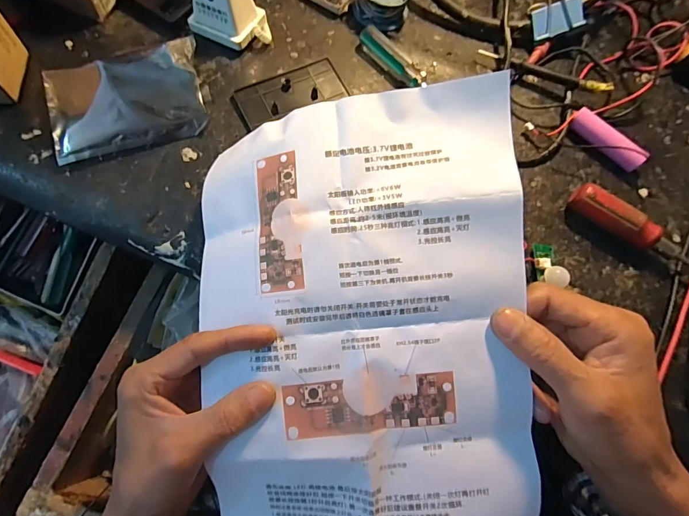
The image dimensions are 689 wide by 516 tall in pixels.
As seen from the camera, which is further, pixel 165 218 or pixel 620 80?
pixel 620 80

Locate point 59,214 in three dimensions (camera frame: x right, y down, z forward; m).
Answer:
(-0.231, -0.035, 0.300)

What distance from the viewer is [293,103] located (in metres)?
0.345

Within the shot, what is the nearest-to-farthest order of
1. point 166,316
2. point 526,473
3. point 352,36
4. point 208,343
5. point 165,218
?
point 208,343 < point 526,473 < point 165,218 < point 166,316 < point 352,36

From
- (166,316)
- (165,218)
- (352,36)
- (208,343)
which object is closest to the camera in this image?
(208,343)

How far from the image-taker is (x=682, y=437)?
0.313 metres

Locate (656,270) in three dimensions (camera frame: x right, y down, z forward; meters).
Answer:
(0.246, 0.011, 0.346)

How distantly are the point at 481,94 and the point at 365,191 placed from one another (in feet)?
0.296

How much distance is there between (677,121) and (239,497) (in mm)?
486

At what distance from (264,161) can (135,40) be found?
209 mm

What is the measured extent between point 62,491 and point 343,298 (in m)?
0.298

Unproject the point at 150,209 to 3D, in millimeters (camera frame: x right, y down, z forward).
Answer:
(-155, -39, 303)

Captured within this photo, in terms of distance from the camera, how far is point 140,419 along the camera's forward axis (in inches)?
9.08

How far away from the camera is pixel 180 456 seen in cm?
21.6

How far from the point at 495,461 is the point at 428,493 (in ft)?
0.151

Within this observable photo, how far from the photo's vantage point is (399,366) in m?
0.246

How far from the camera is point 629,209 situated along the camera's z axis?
330 millimetres

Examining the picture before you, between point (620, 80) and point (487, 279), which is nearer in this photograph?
point (487, 279)

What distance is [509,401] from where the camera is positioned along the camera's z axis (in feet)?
0.843

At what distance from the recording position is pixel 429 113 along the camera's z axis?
0.845 ft

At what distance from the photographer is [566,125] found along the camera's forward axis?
365 mm

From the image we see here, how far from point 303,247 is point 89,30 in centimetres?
30.9

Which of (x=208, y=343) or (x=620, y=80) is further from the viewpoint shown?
(x=620, y=80)
